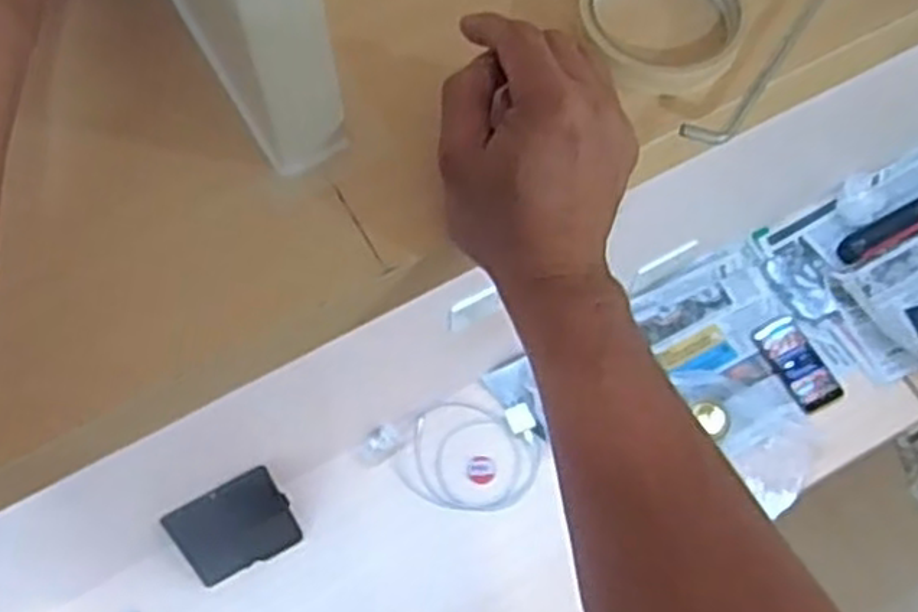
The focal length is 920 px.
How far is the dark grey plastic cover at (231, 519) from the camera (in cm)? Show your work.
Edge pixels: (183, 555), (288, 499)
Physical size ≈ 18.9 cm
Size in the image = √((288 − 183)² + (555 − 499)²) = 119 px
Depth = focal length × physical size ÷ size in the image = 920 × 18.9 ÷ 119 = 146.1 cm
